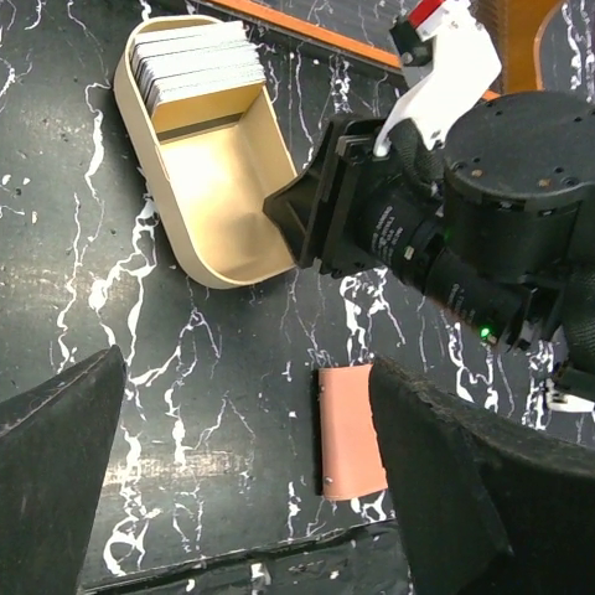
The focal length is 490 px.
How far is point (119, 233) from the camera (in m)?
0.34
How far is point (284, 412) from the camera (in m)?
0.39
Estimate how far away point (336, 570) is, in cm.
39.9
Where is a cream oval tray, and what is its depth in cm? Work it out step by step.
Location: (213, 155)
Edges: (144, 172), (276, 125)
Apparent span = √((276 - 144)² + (172 - 125)²) = 140 px
Real span ≈ 10.5 cm
Distance = focal length · real span / apparent span = 490 · 10.5 / 140 = 36.8 cm
